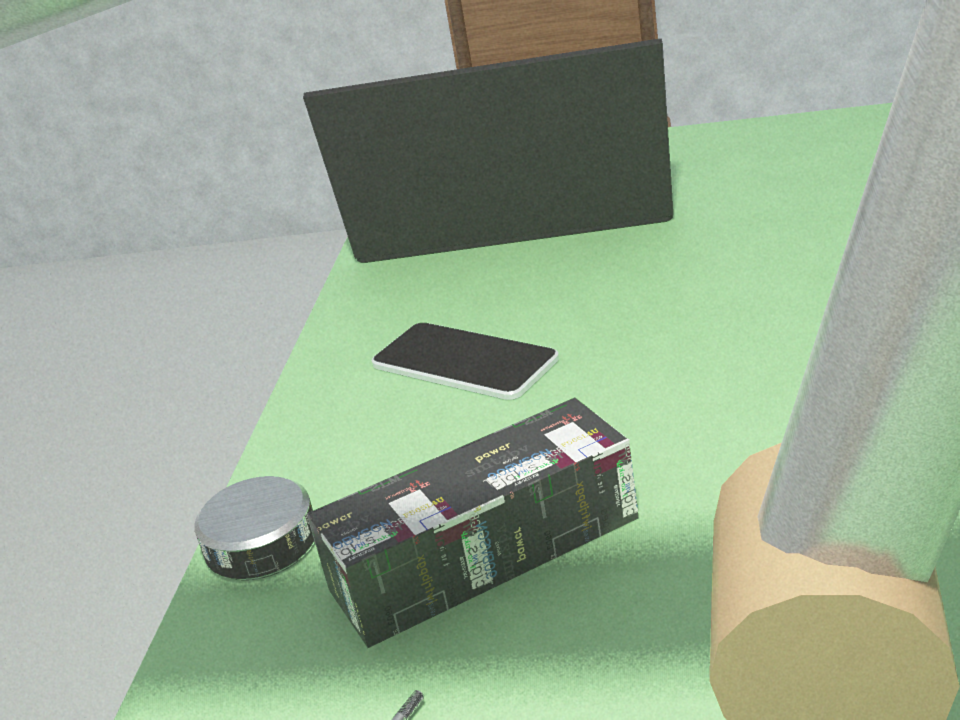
The surface at (448,189) is how far from the can at (255,528)?

around 19.0 inches

How far away does the phone at (466,360) sit from the point where this was shot?

around 42.4 inches

What is the distance between the box at (473,518) and the surface at (601,509), measured point to point?

around 4.0 inches

Give me the range from the camera to the bolt at (409,706).

around 28.9 inches

What's the camera depth reading for the box at (473,518)?

around 31.2 inches

Distance from the phone at (466,360) to the bolt at (409,706)?

around 15.8 inches

